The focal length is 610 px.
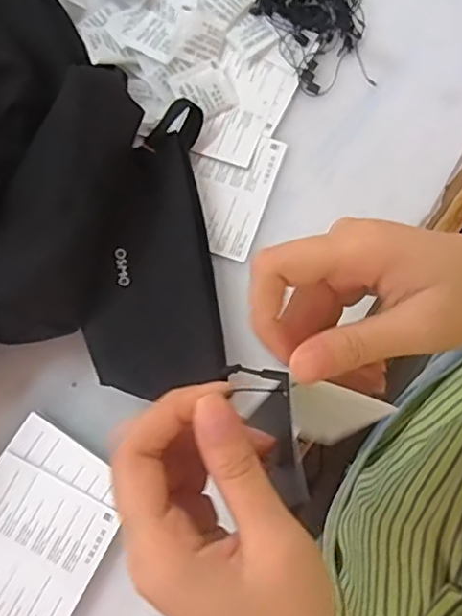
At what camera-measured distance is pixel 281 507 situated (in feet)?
0.732

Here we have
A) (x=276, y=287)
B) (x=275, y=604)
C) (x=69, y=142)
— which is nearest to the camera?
(x=275, y=604)

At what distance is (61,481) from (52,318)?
10.7 centimetres

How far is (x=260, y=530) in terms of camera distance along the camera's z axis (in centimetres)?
21.6

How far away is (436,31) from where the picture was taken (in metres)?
0.472

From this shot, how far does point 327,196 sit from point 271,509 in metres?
0.290

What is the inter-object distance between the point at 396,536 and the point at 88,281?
0.251 meters

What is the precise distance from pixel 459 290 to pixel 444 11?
1.122 ft

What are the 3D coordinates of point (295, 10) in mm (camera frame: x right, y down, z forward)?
(52, -238, 479)

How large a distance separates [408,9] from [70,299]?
34.9 cm

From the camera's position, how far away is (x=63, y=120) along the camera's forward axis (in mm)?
398

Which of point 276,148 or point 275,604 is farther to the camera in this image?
point 276,148

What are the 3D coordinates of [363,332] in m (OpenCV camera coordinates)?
(0.053, 0.010, 0.238)

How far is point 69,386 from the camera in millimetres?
436

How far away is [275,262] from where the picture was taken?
23.6cm

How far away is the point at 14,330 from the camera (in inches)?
15.89

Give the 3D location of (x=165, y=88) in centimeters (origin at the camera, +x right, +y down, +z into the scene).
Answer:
(-4.9, -16.7, 46.7)

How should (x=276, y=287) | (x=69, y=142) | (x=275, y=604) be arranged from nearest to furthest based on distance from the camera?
(x=275, y=604) < (x=276, y=287) < (x=69, y=142)

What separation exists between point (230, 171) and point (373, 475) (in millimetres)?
245

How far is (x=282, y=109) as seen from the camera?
18.41 inches

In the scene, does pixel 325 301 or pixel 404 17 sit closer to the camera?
pixel 325 301

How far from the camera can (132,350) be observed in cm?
41.4
